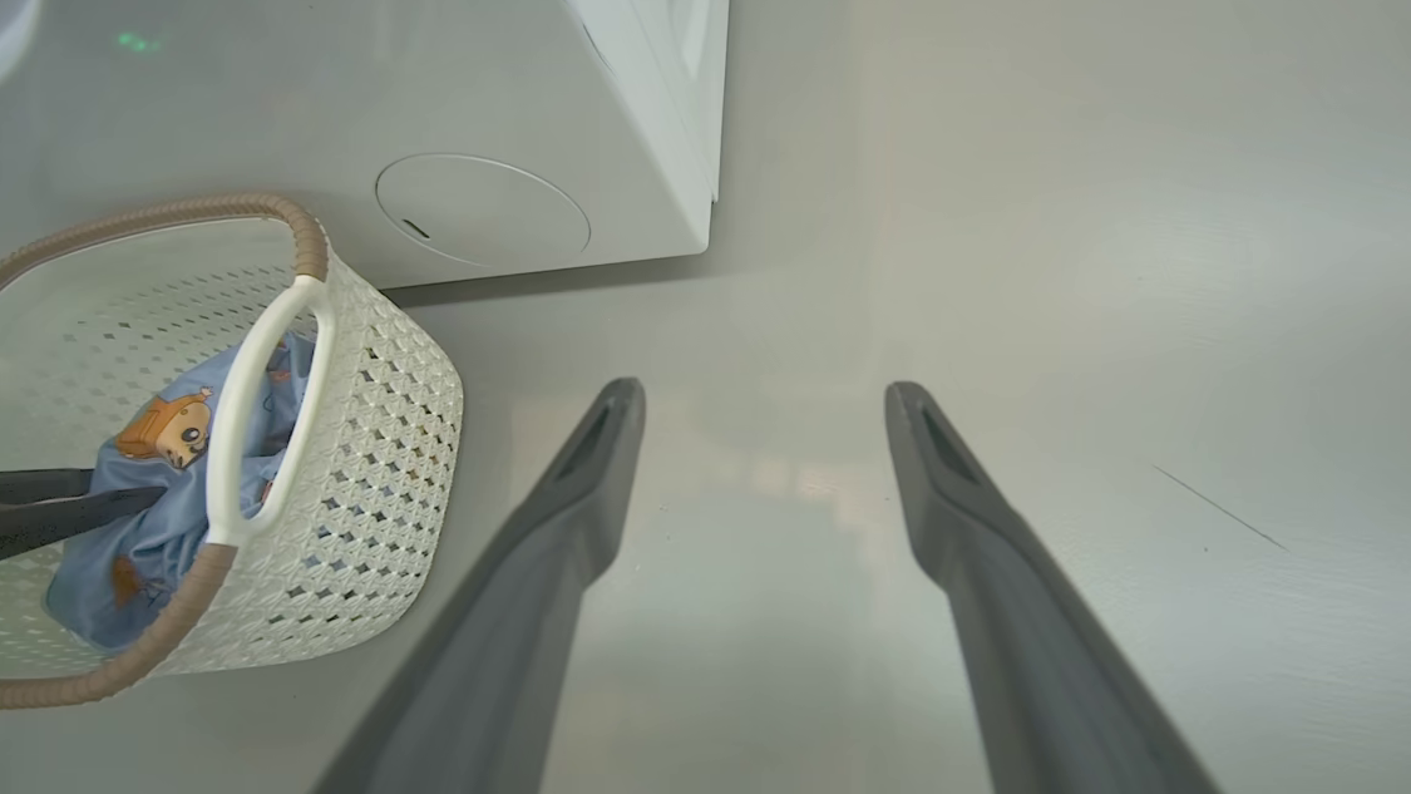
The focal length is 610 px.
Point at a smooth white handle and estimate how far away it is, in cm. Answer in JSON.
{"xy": [302, 296], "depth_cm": 26.2}
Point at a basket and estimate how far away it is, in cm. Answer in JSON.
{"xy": [191, 277], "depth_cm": 37.0}
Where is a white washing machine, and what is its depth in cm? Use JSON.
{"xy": [424, 58], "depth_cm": 25.3}
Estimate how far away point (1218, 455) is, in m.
0.303
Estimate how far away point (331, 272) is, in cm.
28.4
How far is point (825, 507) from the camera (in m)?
0.338
